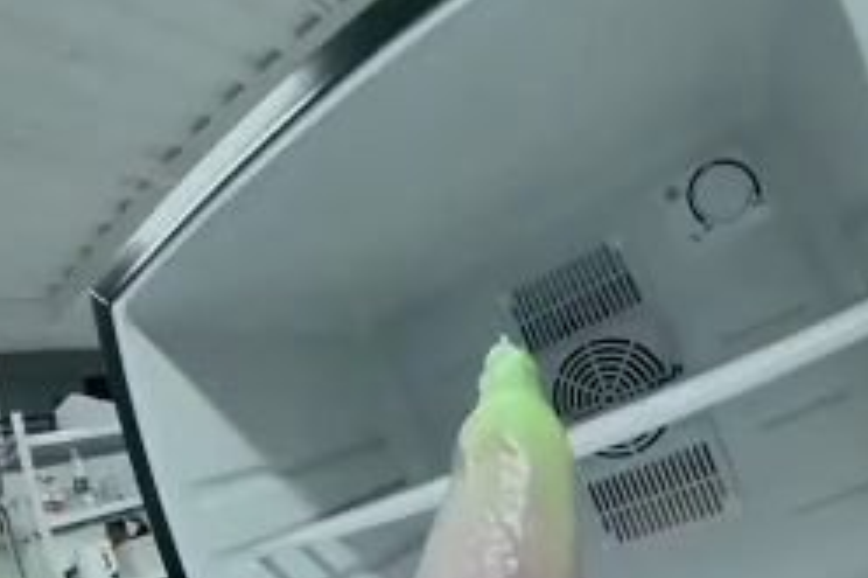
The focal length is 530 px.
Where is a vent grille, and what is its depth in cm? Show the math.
Position in the image: (677, 488)
Endpoints: (600, 517), (718, 473)
Apparent span = √((718 - 600)² + (517 - 473)²) = 126 px
Physical span ≈ 8.4 cm
Depth = focal length × physical span / apparent span = 530 × 8.4 / 126 = 35.3 cm
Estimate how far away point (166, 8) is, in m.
1.652
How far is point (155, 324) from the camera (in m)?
0.278
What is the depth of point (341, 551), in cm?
32.3
